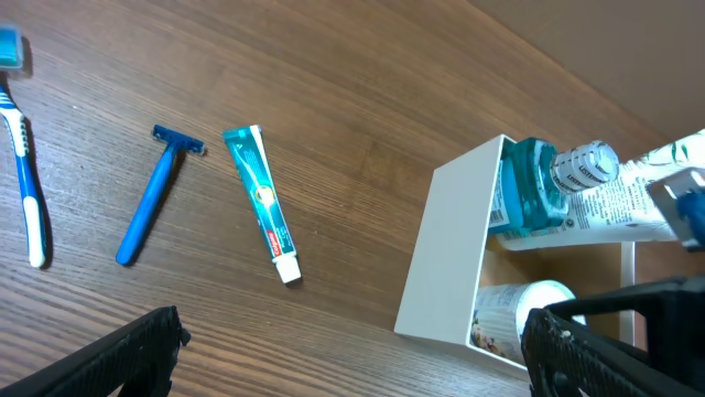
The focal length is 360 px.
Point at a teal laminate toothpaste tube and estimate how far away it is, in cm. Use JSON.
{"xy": [243, 139], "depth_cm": 31.8}
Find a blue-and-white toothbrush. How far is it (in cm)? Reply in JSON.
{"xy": [40, 243], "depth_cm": 24.4}
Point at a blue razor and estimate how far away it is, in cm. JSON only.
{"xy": [180, 142], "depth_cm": 29.4}
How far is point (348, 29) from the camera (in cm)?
41.0
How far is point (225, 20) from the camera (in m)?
0.35
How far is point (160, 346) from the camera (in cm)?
8.7
